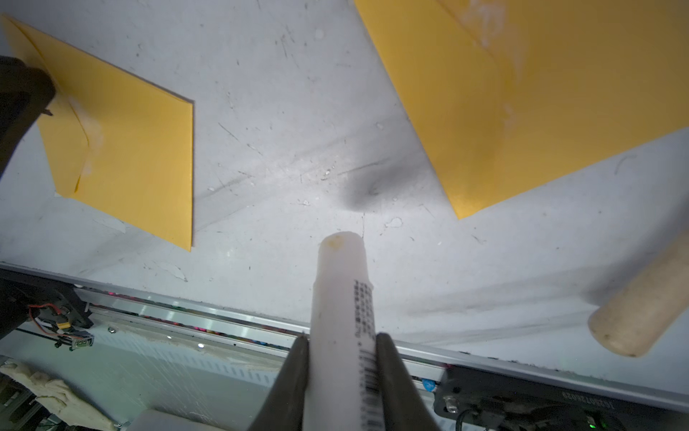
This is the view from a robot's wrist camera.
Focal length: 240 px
Of the two, the spot at pixel (496, 374) and the glue stick at pixel (341, 291), which one is farther back?
the spot at pixel (496, 374)
Of the two, the spot at pixel (411, 218) and the spot at pixel (138, 249), which one is farther back?
the spot at pixel (138, 249)
Of the two, the spot at pixel (535, 230) and the spot at pixel (148, 241), which one is farther back?
the spot at pixel (148, 241)
Of the two, the spot at pixel (109, 401) and the spot at pixel (377, 292), which one is farther back?
the spot at pixel (109, 401)
Determine the distance from the glue stick at pixel (341, 291) to the spot at pixel (138, 249).
213 mm
